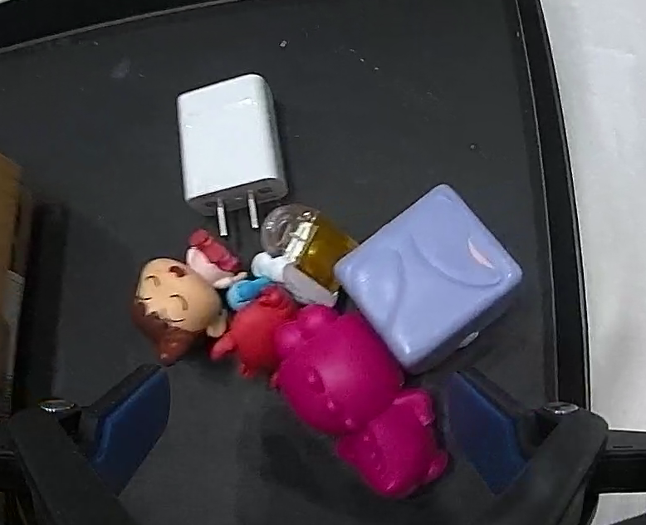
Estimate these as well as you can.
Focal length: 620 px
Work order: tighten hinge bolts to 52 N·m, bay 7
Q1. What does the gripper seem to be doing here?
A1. Picking up small items from a tray

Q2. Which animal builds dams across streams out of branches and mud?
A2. The beaver

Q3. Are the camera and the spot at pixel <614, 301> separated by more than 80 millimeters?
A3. Yes

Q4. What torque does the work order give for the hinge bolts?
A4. 52 N·m

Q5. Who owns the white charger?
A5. Can't tell from the photo

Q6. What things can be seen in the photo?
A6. A white charger, a lilac block, a magenta figure, a red figure, a small doll with brown hair, a little bottle with yellow contents and part of a cardboard box, with a dark tray under them and two gripper fingers.

